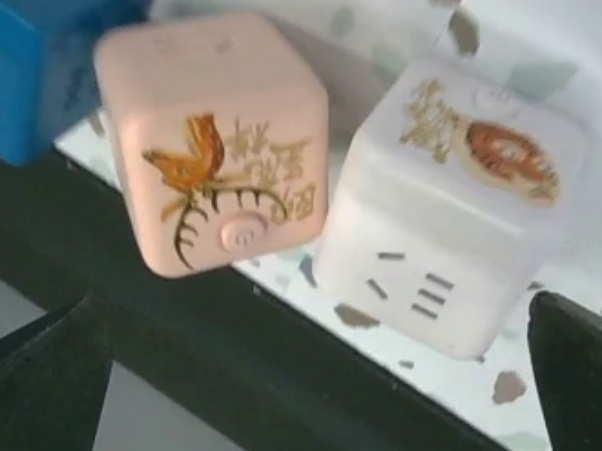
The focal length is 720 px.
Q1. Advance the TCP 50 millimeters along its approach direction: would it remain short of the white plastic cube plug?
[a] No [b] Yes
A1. [a]

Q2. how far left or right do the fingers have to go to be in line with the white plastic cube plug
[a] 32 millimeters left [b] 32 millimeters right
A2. [b]

